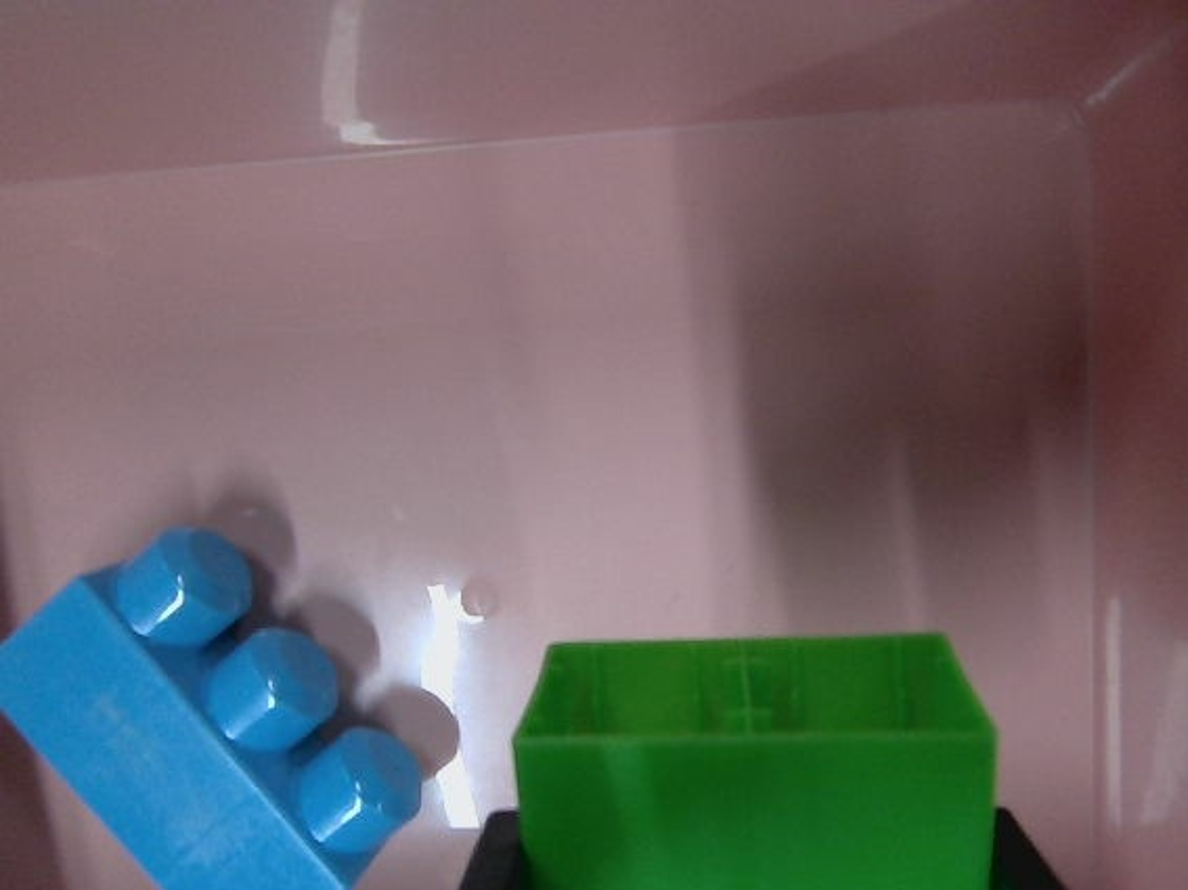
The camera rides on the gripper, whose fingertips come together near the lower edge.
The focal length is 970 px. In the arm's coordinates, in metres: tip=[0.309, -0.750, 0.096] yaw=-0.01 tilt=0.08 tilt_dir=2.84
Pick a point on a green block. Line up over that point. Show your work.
Green block: at (746, 805)
Going straight down, the gripper lands at: (748, 860)
Gap right in the image ≈ 0.000 m
Gap up in the image ≈ 0.021 m
Image right, in the arm's axes = (cos(yaw), sin(yaw)) = (cos(-0.01), sin(-0.01)) = (1.000, -0.010)
Image up, in the arm's axes = (-sin(yaw), cos(yaw)) = (0.010, 1.000)
Move = gap right × image right + gap up × image up = 0.000 × (1.000, -0.010) + 0.021 × (0.010, 1.000) = (0.000, 0.021) m
New position = tip + move = (0.309, -0.750) + (0.000, 0.021) = (0.309, -0.729) m
Length of the move = √(0.000² + 0.021²) = 0.021 m
Lined up already (within 0.02 m)? 0.021 ≥ 0.02, so no
